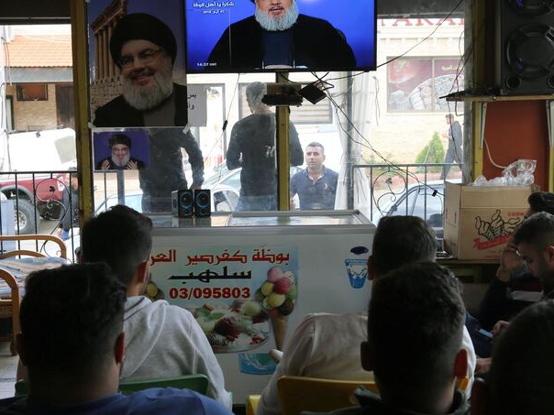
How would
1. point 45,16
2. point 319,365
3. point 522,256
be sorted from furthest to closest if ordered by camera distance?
point 45,16
point 522,256
point 319,365

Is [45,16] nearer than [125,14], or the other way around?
[125,14]

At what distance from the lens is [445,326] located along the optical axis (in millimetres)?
1438

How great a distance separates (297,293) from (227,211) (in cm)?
123

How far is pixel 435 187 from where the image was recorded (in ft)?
16.9

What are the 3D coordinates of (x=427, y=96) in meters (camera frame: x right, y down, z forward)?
(0.93, -0.68, 5.08)

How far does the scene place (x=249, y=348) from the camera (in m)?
3.77

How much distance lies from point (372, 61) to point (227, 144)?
1046 millimetres

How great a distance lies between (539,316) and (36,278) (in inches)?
35.6

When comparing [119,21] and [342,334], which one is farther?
[119,21]

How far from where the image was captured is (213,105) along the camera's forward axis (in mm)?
4974

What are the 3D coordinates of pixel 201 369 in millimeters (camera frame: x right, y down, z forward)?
(-196, 421, 2159)

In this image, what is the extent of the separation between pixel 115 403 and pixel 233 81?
3633 mm

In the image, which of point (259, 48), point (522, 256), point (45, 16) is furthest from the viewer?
point (45, 16)

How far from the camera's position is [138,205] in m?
5.14

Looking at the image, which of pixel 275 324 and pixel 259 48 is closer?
pixel 275 324

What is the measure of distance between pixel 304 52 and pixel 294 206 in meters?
1.00

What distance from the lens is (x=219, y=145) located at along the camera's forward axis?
5024 millimetres

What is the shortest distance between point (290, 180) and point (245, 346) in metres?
1.53

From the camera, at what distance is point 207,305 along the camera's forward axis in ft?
12.2

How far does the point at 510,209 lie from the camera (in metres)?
4.52

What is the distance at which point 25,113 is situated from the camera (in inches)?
301

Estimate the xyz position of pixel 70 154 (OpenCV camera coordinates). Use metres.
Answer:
(-1.92, -0.49, 7.77)
